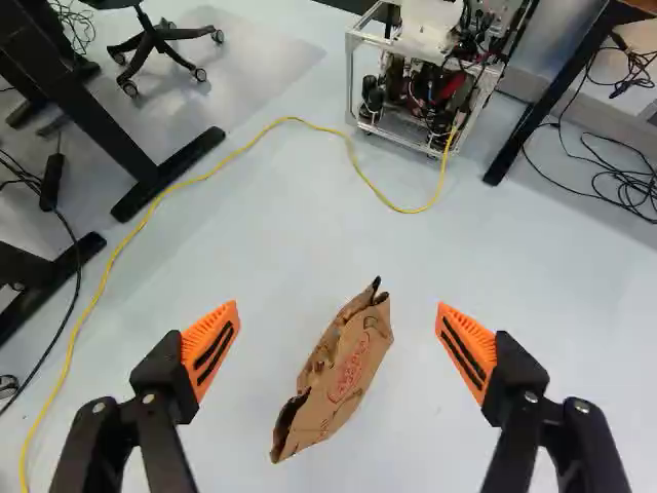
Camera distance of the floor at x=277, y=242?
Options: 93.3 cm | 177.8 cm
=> 93.3 cm
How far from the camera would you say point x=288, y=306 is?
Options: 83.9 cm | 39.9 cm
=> 83.9 cm
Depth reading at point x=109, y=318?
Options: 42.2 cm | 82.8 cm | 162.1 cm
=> 82.8 cm
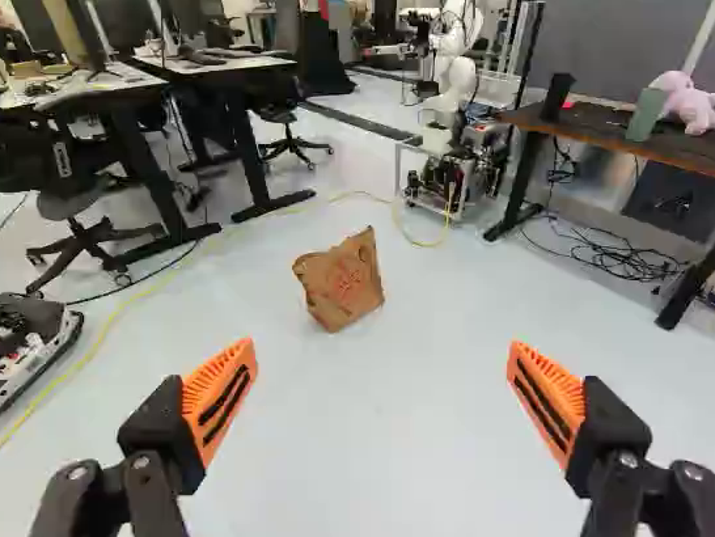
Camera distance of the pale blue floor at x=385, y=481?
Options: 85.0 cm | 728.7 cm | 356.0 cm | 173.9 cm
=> 85.0 cm
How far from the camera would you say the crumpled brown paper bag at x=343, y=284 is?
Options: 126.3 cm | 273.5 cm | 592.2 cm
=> 126.3 cm
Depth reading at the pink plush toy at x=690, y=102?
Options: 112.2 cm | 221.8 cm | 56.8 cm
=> 112.2 cm
